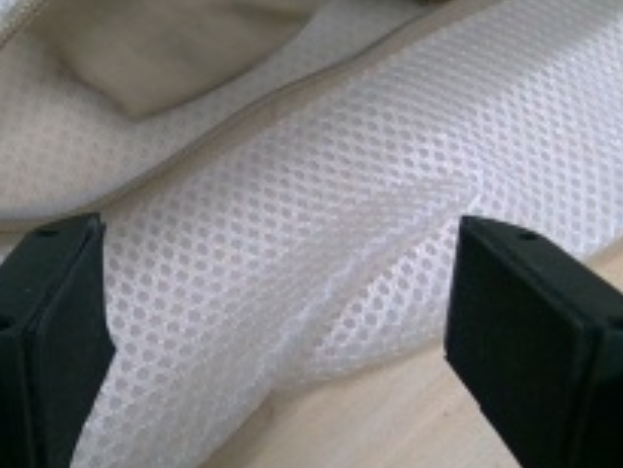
Input: Identify whichever of the spot at pixel column 250, row 369 and the spot at pixel column 521, row 408 lies farther from the camera.
Output: the spot at pixel column 250, row 369
Input: Find the distance between the spot at pixel column 92, row 159 and the spot at pixel column 250, row 369. Answer in inches.
Output: around 2.5 inches
Input: distance from camera to the spot at pixel column 442, row 420 (inches)?
Output: around 6.3 inches
Input: Camera-to-spot at pixel column 247, row 268 range (inches)?
Output: around 6.0 inches
Input: Give the 3D distance separating the spot at pixel column 442, row 420 and the spot at pixel column 123, row 123. Answer in inches.
Output: around 4.2 inches
Input: Compute the norm of the vector from the spot at pixel column 247, row 268 to the spot at pixel column 521, row 408. Answer in inches.
Output: around 3.1 inches
